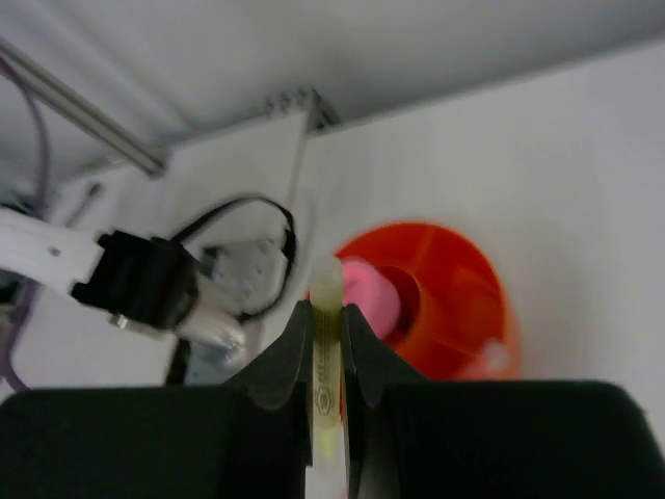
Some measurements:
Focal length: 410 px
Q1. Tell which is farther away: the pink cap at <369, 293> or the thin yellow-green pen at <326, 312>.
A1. The pink cap

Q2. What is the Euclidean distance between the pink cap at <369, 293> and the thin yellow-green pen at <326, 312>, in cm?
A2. 9.0 cm

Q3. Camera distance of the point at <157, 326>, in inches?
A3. 13.5 in

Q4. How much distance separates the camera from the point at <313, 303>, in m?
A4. 0.139 m

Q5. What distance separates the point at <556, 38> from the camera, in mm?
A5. 480 mm

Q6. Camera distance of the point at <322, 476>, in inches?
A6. 13.6 in

